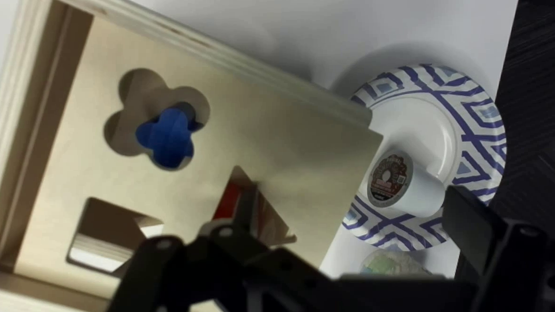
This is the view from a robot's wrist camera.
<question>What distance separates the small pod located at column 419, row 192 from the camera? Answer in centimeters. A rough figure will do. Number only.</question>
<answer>27</answer>
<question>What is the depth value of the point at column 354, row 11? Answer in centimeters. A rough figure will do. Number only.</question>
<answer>27</answer>
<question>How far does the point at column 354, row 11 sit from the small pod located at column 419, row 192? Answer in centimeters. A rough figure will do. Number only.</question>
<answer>15</answer>
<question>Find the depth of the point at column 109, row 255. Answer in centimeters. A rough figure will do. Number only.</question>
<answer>16</answer>
